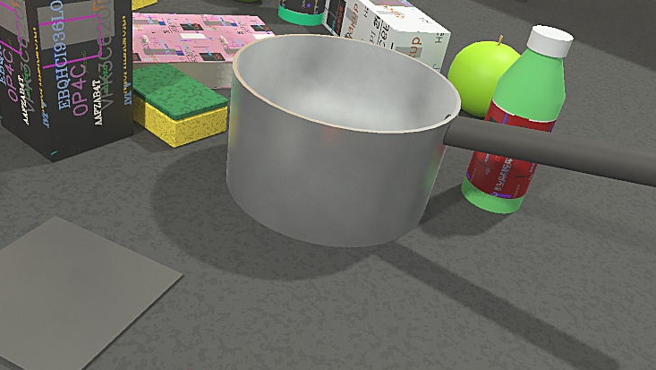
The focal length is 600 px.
I want to know how far the box at pixel (383, 20) is from the sponge at pixel (176, 105). Report lengths in cm.
28.7 cm.
Give me the range from the camera to the pot at pixel (385, 168). Report lengths in cm.
39.6 cm.
Length of the straight line joining the spot at pixel (476, 262) and the pot at pixel (385, 168) in cm?
10.8 cm.
Judge whether the box at pixel (383, 20) lies more than 40 cm away from the camera. (Y/N)
Y.
